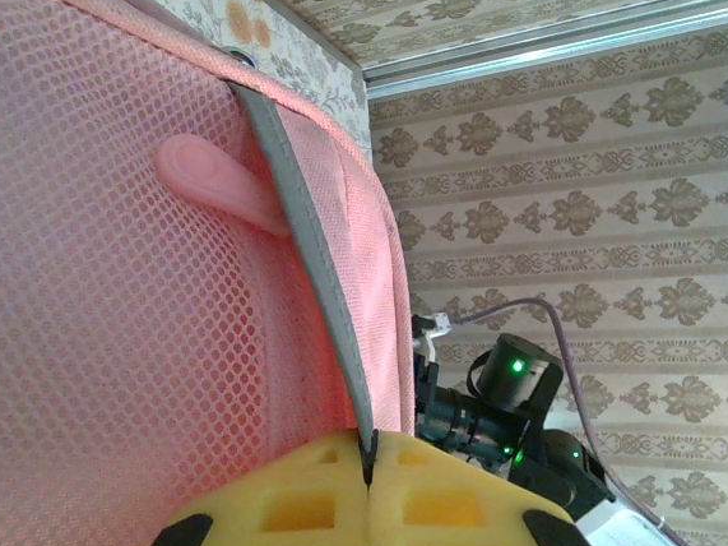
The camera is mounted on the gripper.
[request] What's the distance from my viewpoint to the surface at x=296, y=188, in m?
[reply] 0.100 metres.
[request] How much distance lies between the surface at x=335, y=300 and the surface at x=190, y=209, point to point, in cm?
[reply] 4.6 centimetres.
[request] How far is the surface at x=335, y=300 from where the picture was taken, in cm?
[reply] 9.1 centimetres.
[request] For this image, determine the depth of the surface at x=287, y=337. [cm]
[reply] 11.5 centimetres.
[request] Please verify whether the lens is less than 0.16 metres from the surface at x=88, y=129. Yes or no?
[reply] Yes.
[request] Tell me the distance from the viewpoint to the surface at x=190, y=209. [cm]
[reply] 11.3 centimetres.
